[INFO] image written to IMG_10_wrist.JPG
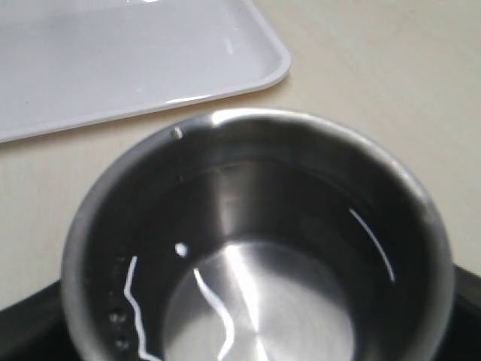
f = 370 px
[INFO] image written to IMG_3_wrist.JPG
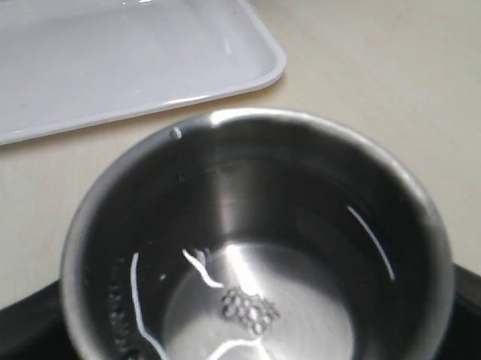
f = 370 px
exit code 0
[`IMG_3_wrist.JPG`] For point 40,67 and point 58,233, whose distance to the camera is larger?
point 40,67
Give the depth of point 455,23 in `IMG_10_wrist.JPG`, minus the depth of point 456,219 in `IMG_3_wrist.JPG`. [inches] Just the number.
5.0
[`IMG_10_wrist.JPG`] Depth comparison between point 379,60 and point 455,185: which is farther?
point 379,60
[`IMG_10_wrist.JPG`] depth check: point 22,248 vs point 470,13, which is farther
point 470,13
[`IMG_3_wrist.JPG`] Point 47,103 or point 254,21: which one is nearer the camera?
point 47,103
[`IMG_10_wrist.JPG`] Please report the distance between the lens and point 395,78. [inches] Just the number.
9.4
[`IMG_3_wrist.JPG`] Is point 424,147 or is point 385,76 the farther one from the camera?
point 385,76
